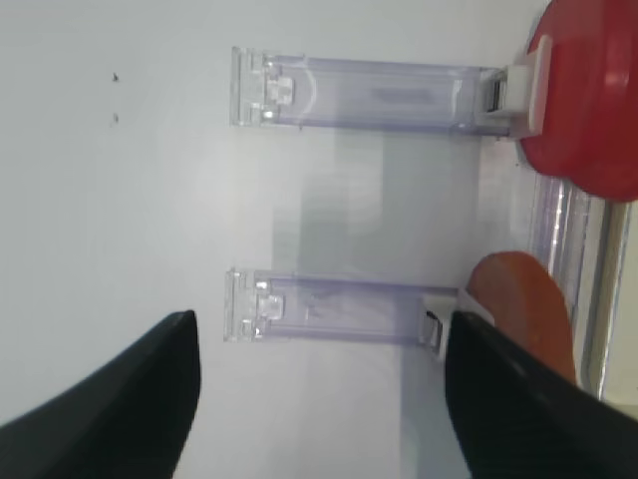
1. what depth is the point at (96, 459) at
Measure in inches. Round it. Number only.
3
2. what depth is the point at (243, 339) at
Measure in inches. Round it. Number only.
11
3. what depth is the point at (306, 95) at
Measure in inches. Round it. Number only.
10
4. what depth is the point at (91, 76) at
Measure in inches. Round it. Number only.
10
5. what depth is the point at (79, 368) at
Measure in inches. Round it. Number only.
11
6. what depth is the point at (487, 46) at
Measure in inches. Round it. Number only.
10
